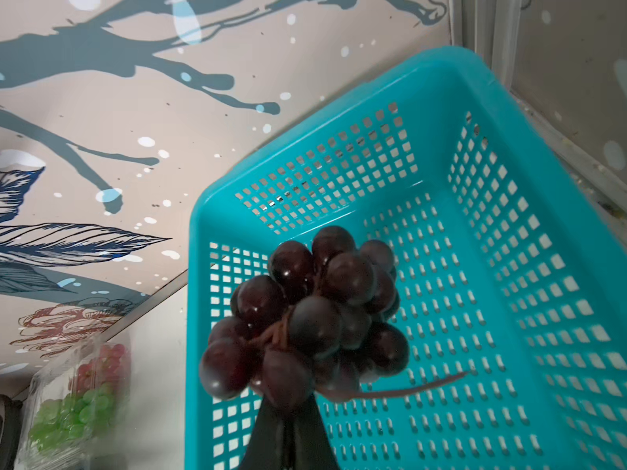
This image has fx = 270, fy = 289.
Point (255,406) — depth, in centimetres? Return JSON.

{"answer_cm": 23.6}

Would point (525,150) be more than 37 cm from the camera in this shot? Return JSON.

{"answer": false}

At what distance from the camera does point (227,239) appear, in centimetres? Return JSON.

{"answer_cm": 27.7}

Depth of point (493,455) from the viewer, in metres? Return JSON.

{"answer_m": 0.198}

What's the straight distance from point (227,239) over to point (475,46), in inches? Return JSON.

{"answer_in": 12.1}

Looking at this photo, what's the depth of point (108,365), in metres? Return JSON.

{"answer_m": 0.369}

